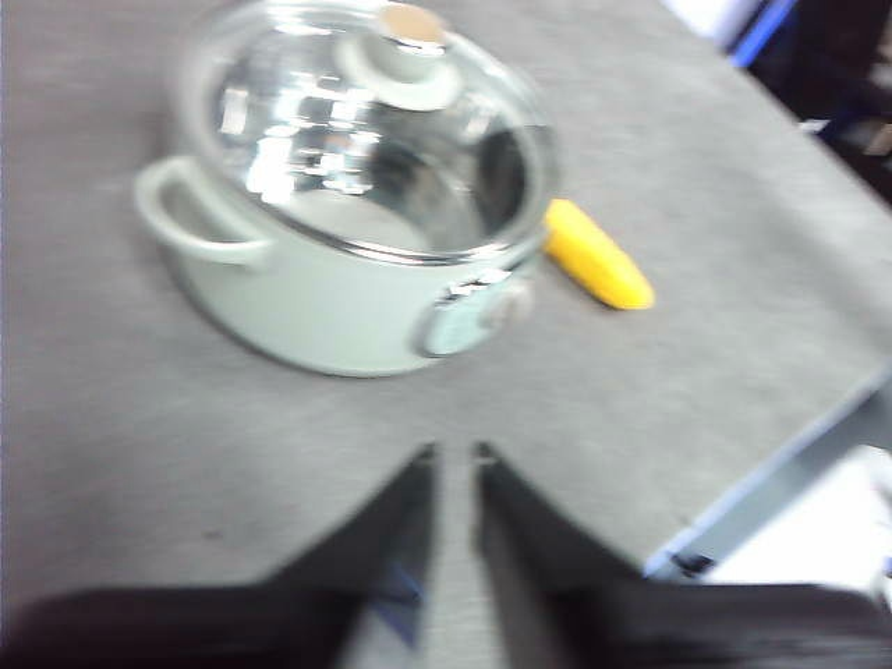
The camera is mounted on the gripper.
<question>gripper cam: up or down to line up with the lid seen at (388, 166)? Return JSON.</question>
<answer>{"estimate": "up"}</answer>
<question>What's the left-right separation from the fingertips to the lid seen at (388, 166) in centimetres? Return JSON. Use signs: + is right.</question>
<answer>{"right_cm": -5.5}</answer>
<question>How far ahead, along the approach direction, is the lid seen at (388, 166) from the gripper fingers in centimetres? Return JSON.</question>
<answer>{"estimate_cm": 40.8}</answer>
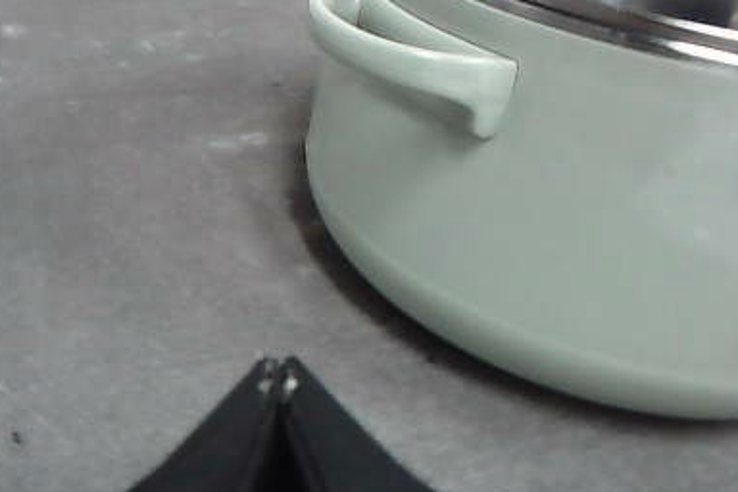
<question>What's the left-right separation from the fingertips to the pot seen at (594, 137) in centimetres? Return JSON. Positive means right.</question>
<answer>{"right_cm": 8.9}</answer>
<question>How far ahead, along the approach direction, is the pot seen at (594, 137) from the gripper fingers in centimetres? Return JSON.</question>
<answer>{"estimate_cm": 12.3}</answer>
